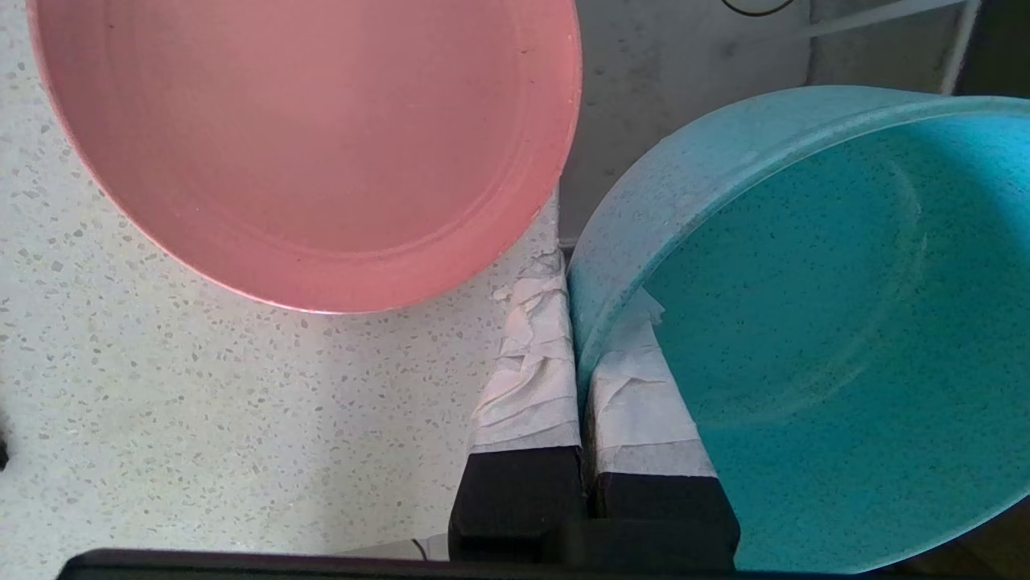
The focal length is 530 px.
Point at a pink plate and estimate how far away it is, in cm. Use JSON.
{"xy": [323, 139], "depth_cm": 23.3}
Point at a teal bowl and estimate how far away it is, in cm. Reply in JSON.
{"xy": [817, 222], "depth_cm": 15.6}
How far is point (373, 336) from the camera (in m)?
0.279
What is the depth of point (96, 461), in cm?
26.9
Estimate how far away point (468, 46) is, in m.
0.231
